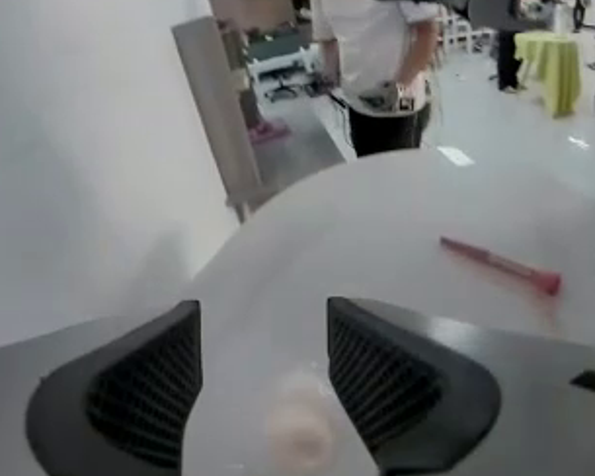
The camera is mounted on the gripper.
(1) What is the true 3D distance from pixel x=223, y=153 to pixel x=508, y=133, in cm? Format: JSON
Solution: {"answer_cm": 253.6}
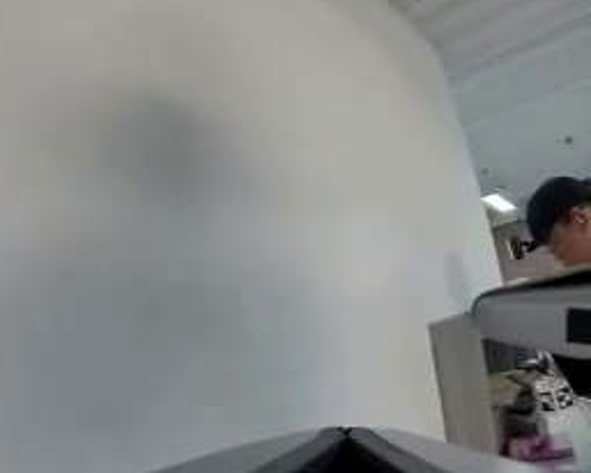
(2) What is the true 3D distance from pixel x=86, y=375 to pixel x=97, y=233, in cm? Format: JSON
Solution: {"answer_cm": 15.8}
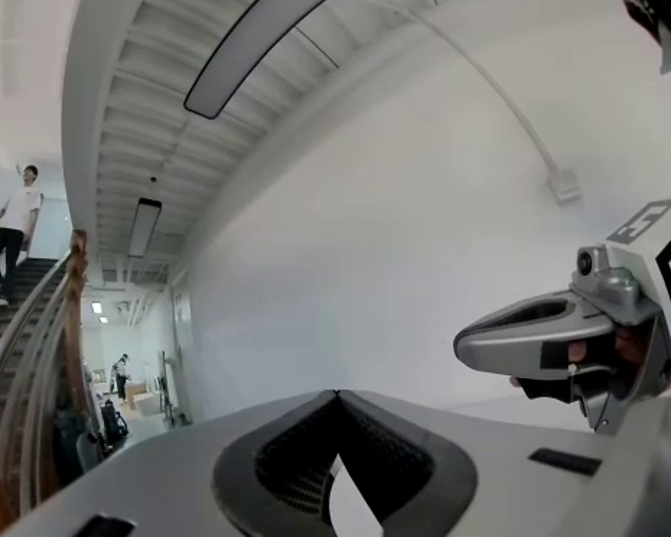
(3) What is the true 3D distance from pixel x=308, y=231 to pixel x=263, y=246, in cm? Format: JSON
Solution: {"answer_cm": 40.0}
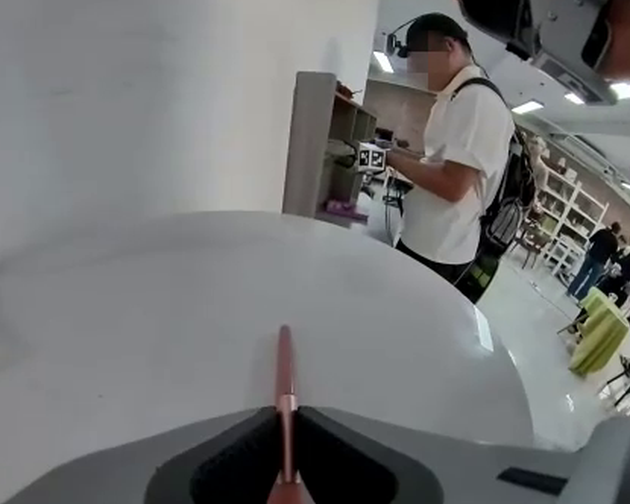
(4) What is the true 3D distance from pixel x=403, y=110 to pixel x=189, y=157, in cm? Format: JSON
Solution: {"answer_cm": 630.8}
